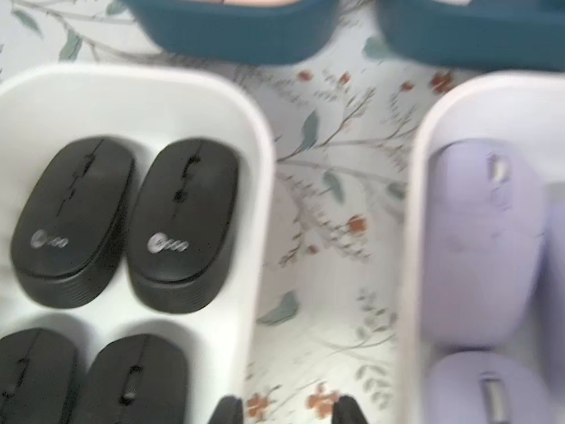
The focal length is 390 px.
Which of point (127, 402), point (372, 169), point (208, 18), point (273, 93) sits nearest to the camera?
point (127, 402)

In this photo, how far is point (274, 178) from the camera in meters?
0.260

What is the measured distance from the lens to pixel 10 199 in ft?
0.812

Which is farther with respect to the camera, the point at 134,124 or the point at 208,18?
the point at 134,124

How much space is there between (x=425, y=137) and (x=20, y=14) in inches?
12.98

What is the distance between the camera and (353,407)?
93 millimetres

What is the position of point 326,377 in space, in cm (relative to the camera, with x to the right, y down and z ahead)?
(2.5, 8.8, 22.3)

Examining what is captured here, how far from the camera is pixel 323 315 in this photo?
0.233 m

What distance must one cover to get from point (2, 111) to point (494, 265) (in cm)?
28.7

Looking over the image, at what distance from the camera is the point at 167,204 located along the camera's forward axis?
0.760 feet

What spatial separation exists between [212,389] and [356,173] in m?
0.153

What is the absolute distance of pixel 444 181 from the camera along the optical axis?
218mm

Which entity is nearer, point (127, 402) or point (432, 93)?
point (127, 402)

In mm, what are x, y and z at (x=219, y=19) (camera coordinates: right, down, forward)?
(-38, -108, 230)

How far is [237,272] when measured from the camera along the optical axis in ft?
0.808

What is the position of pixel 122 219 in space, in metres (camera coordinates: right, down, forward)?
(-0.100, 0.004, 0.243)

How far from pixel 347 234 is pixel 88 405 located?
17.0 centimetres

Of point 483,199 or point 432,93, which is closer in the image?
point 483,199

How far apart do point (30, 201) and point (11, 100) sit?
5.7 centimetres

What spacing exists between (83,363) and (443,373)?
0.204m

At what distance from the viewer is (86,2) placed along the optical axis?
0.314 metres

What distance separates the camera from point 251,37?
242 mm

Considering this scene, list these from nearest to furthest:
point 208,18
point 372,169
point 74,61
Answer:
point 208,18 → point 372,169 → point 74,61
